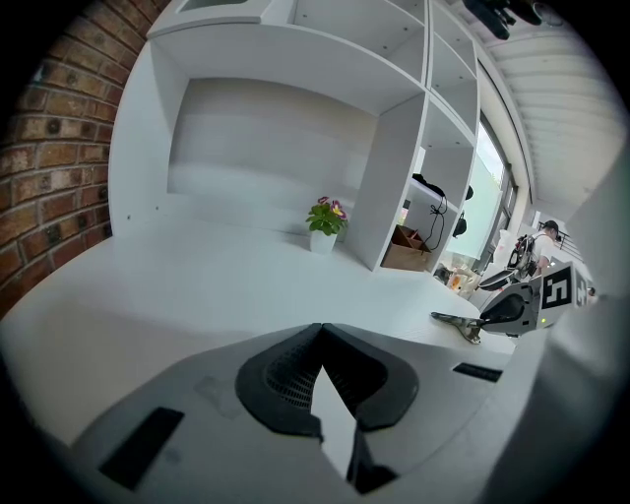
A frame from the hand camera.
Input: What distance is the point @ column 321, row 330 from the camera at, in cm? Digits only.
Output: 9.9
Input: From the camera's point of view, is the surface at column 454, row 275 or the surface at column 357, row 146 farther away?
Output: surface at column 454, row 275
Input: is the surface at column 227, row 315 nearer to camera compared to the surface at column 386, row 128
Output: yes
Input: quick q: the surface at column 191, row 174 under 94 centimeters from the cam?
Output: yes
